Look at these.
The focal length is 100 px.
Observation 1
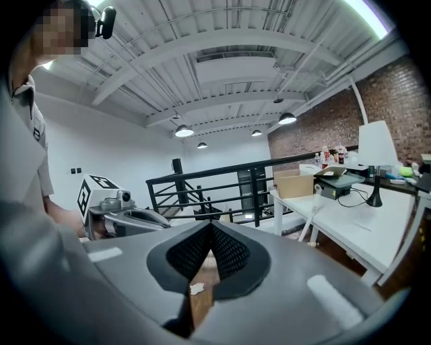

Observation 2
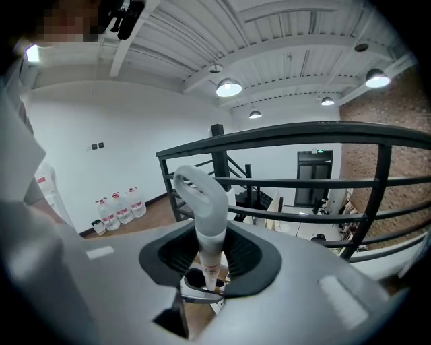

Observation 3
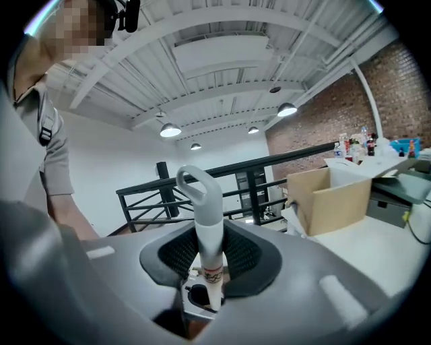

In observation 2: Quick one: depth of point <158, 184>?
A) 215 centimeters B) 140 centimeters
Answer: A
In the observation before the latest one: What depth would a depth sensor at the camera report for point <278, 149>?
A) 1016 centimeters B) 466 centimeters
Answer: B
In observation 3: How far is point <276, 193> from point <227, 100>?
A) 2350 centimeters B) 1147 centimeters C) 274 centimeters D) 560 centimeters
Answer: D
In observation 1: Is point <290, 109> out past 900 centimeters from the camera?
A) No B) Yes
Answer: A
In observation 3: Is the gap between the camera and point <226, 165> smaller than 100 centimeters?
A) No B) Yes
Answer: B
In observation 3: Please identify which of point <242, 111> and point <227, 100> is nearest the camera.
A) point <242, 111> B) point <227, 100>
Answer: B
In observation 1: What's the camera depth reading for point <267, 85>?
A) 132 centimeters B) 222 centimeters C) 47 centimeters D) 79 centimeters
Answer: B
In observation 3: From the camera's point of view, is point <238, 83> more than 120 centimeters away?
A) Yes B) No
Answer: A
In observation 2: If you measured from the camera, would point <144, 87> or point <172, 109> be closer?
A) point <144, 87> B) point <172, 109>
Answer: A
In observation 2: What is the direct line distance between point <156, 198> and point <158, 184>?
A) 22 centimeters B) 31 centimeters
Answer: B
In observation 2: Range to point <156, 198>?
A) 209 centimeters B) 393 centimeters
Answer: A
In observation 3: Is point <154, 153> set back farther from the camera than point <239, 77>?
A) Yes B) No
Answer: A
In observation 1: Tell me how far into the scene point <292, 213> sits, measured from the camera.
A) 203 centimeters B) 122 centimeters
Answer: B
